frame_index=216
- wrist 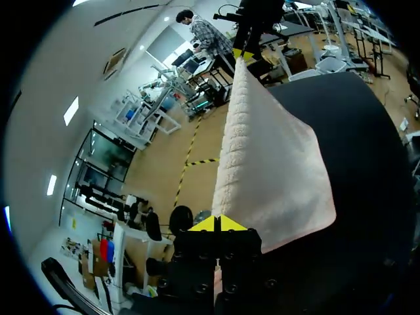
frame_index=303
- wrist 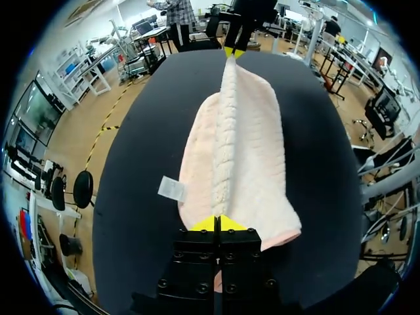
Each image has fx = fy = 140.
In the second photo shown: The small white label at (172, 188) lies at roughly 0.8 ft from the camera.
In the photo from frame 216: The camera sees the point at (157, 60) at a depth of 10.7 ft.
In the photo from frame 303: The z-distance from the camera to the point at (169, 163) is 0.9 ft.
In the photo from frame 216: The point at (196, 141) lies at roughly 7.0 ft from the camera.
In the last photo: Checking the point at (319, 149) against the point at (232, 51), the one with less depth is the point at (232, 51).
